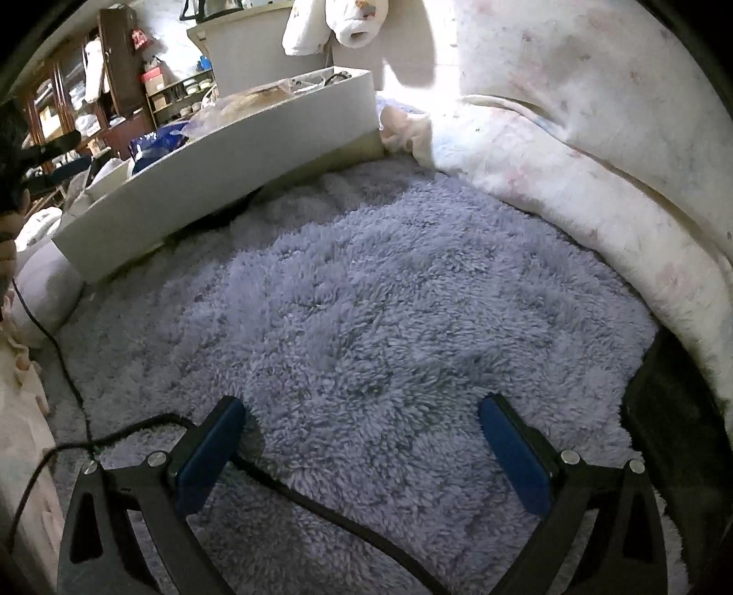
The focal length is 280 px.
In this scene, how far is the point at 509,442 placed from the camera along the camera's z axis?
7.3 centimetres

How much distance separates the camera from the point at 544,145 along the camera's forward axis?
12.3 cm

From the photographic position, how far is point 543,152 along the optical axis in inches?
4.96

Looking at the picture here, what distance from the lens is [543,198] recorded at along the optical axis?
0.136 m

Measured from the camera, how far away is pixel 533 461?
0.062m

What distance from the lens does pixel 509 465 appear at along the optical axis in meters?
0.070

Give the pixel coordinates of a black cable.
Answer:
(330, 514)

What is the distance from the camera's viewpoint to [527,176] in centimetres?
14.0

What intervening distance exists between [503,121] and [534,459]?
7.90 inches

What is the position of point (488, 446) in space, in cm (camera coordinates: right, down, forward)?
(4.0, 4.1, 7.8)

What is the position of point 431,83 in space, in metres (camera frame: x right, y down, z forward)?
(0.112, -0.388, 0.334)

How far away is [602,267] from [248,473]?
190 mm

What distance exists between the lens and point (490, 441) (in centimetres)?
7.7

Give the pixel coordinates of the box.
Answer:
(220, 169)
